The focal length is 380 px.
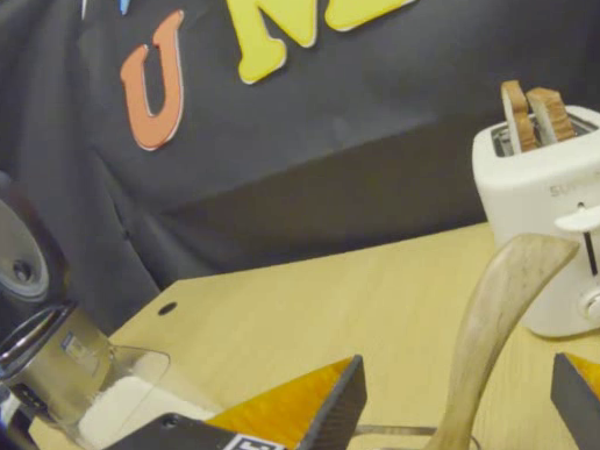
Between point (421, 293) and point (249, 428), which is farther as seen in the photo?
point (421, 293)

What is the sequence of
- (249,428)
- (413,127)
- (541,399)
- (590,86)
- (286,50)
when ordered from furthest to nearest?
(286,50) > (413,127) > (590,86) > (541,399) > (249,428)

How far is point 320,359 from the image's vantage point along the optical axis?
0.396 metres

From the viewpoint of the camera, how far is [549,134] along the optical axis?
272 mm

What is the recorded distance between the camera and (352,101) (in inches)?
20.28

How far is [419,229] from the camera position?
1.883 ft

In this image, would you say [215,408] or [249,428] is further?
[215,408]

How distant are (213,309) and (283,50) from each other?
51.3 cm

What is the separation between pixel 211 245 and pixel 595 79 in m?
0.860

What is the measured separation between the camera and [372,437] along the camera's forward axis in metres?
0.257

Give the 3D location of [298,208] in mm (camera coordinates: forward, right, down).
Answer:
(685, -4, -33)

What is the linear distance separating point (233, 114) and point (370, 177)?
300mm

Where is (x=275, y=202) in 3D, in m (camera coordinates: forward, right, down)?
(0.711, -0.047, -0.046)

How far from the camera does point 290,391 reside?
0.398 ft

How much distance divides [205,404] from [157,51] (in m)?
0.806

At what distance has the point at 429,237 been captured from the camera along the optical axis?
0.556 meters

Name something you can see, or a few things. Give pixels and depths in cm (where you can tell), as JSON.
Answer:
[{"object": "white toaster", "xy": [573, 222], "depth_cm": 20.0}, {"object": "wooden spoon", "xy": [480, 350]}, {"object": "rice cooker", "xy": [40, 350]}]

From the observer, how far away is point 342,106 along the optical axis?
1.735 ft
